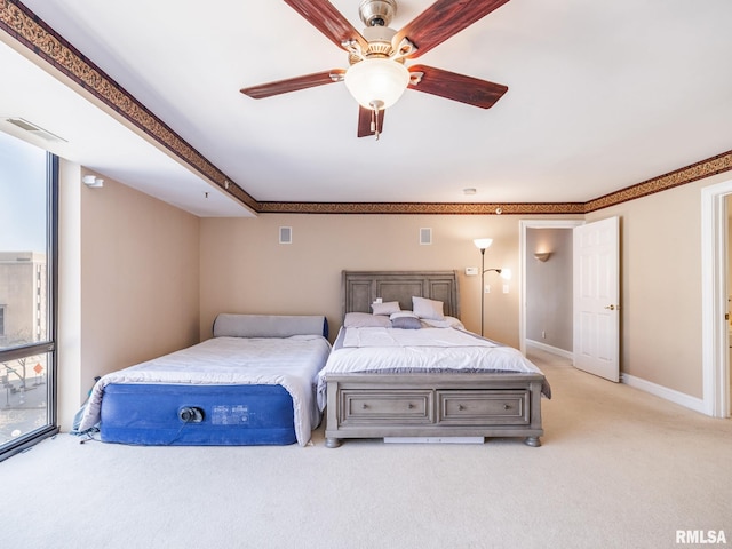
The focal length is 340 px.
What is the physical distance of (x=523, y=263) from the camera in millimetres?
5117

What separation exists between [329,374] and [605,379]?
3.88m

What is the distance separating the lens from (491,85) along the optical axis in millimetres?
1614

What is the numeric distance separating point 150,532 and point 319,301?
3461 millimetres

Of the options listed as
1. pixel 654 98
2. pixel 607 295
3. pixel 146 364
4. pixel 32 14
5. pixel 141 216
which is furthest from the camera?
pixel 607 295

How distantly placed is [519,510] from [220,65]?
2.98 m

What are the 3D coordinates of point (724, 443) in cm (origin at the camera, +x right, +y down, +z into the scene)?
(284, 134, 273)

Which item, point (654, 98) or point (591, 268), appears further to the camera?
point (591, 268)

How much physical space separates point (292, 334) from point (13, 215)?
2.96m

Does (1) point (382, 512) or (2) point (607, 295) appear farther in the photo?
(2) point (607, 295)

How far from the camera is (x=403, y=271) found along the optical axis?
16.6 ft

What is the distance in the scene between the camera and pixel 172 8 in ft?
4.91

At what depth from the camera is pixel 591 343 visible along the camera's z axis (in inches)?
187

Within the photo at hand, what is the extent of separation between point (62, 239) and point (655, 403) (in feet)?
19.2

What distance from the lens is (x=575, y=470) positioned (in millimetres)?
2342

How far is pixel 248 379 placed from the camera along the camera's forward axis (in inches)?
108

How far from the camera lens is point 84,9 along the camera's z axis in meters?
1.51

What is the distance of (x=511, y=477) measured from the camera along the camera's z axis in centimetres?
227

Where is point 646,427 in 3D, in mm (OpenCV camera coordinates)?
(2468, 1342, 3031)

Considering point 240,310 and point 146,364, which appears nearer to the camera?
point 146,364

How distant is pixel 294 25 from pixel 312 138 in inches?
49.6

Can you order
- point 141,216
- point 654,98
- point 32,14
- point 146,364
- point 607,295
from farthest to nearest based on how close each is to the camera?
point 607,295 > point 141,216 > point 146,364 > point 654,98 > point 32,14

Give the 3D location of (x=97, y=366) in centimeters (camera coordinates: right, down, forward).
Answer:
(-237, 81, 305)
